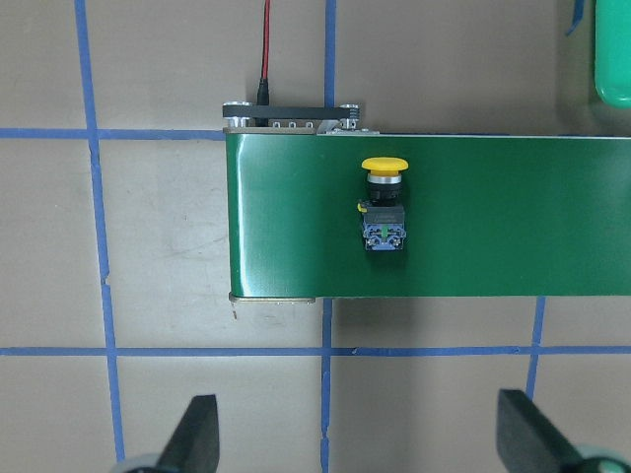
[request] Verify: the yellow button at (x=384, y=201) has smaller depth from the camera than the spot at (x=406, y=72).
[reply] yes
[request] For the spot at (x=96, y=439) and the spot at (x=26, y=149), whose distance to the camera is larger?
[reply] the spot at (x=96, y=439)
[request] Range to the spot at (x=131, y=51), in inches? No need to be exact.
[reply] approximately 18 inches
